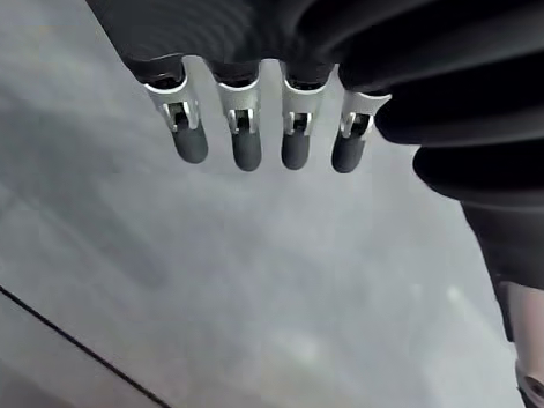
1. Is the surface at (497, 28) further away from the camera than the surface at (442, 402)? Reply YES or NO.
NO
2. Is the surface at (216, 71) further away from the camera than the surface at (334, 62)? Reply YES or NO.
YES
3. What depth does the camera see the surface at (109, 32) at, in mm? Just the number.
77
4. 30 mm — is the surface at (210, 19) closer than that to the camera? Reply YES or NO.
NO
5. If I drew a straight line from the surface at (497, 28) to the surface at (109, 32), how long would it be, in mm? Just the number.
72
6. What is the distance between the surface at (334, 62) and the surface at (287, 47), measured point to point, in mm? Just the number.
11
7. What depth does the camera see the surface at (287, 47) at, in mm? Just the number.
76
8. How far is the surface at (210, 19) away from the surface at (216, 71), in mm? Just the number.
42
